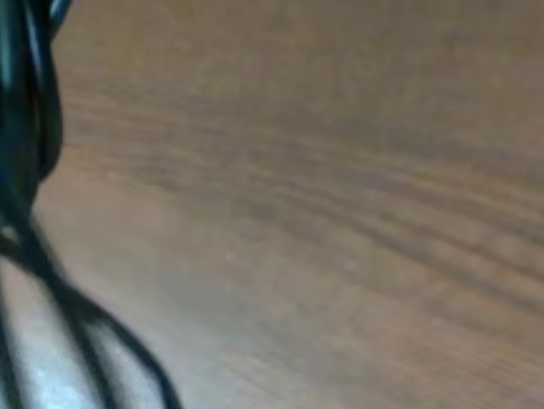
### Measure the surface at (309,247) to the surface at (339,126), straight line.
5.0 cm

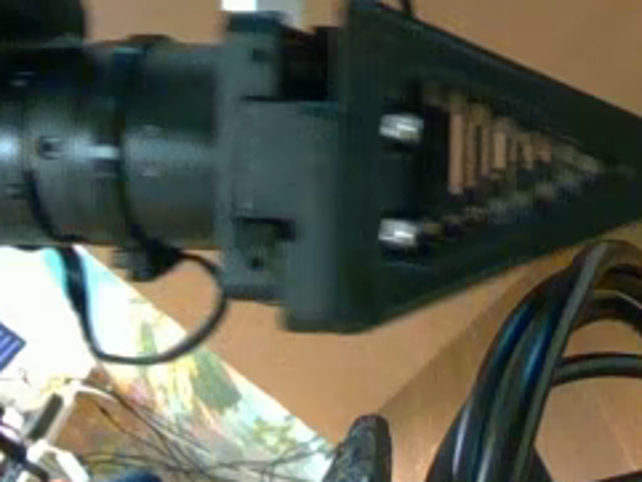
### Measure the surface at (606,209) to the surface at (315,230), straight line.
6.1 cm

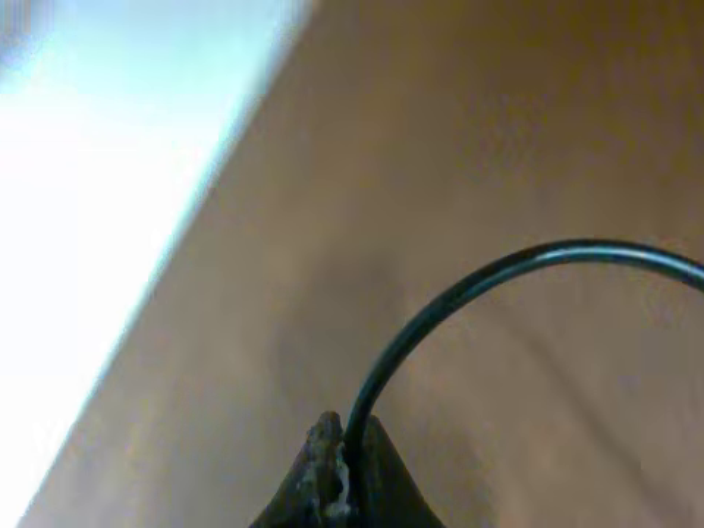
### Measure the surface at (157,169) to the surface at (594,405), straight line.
29.9 cm

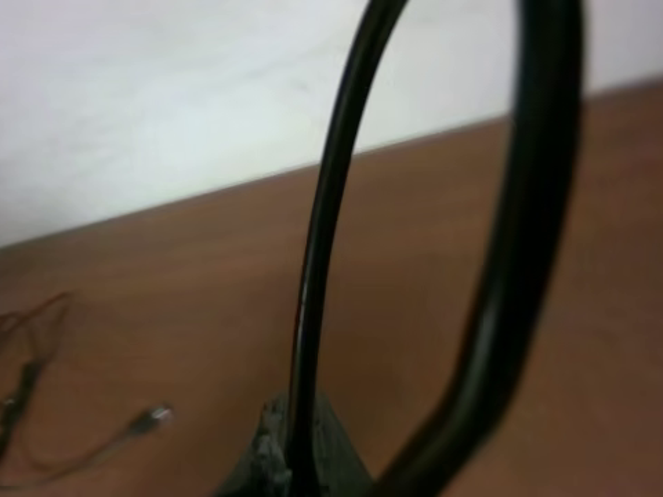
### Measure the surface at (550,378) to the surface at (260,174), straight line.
38.3 cm

